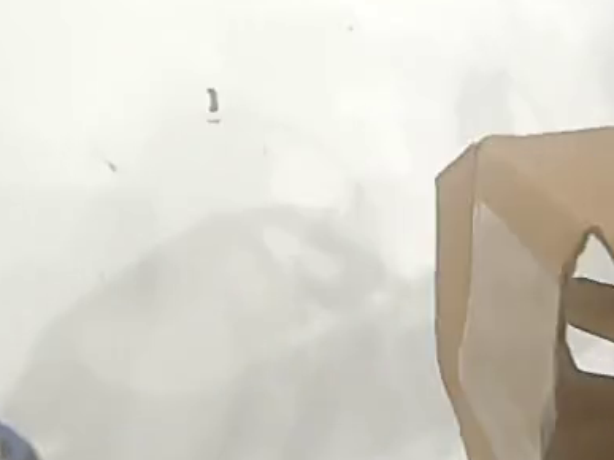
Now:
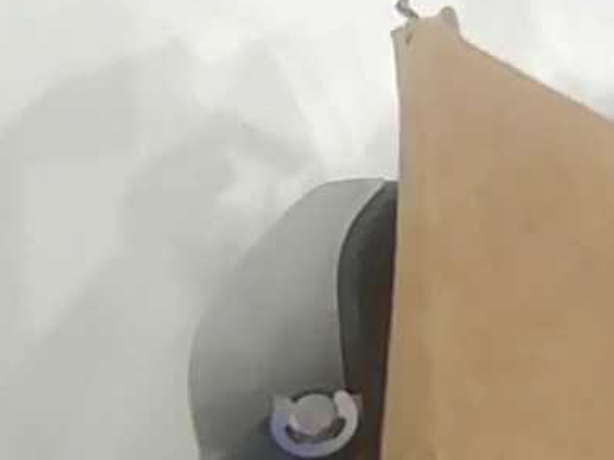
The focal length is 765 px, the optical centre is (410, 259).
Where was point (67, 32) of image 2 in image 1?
[162, 196]
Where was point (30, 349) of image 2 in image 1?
[147, 430]
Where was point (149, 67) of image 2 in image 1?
[220, 216]
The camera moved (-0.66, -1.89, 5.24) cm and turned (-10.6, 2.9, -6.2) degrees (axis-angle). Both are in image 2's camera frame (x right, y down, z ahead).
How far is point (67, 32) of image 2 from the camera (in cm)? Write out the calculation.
Same point in image 1: (162, 196)
Lens distortion: too large to triangulate
Depth ≈ 16.2 cm
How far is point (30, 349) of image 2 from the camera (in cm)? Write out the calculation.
Same point in image 1: (147, 430)
Lens distortion: small
Corrected for the turn = (147, 430) rotated by (10.6, -2.9, 6.2) degrees = (99, 257)
Parallax in y = 257 - 349 = -92 px
Pixels from centre = 257 - 259 = -2 px
Depth = (focal length × move down - pixels from centre × move ahead) / parallax = (765 × (-1.89) - (-2) × 5.24) / (-92) = (-1445.85 - (-10.48)) / (-92) = -1435.37 / (-92) = 15.6 cm
